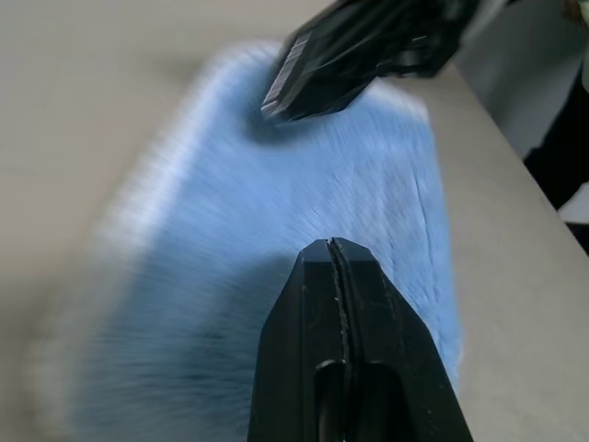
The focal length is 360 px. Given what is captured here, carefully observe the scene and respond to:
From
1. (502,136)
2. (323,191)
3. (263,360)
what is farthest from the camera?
(502,136)

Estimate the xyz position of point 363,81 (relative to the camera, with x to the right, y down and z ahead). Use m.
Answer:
(0.028, -0.056, 0.145)

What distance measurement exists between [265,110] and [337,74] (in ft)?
0.103

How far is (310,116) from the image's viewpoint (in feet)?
0.455

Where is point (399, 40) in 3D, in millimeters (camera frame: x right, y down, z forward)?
(44, -75, 149)

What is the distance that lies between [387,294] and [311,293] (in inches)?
0.58

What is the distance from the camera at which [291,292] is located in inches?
2.87

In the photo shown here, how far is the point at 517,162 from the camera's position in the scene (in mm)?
244

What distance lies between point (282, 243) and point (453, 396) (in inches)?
2.74

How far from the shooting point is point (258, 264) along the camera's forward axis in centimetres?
10.8

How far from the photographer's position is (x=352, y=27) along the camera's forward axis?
135mm

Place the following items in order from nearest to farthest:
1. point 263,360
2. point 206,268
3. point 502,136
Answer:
point 263,360 → point 206,268 → point 502,136

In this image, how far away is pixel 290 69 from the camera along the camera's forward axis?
13.5cm

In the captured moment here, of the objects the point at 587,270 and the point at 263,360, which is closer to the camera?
the point at 263,360

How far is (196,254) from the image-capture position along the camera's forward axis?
106mm

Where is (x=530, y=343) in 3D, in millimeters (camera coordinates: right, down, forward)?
(97, 50, 147)

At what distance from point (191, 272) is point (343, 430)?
2.32 inches

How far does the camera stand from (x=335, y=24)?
13.6 cm

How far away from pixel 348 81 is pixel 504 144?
0.570 feet

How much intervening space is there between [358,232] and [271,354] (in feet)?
0.255

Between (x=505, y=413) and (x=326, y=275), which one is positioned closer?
(x=326, y=275)

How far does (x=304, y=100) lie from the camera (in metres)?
0.135

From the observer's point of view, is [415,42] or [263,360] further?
[415,42]
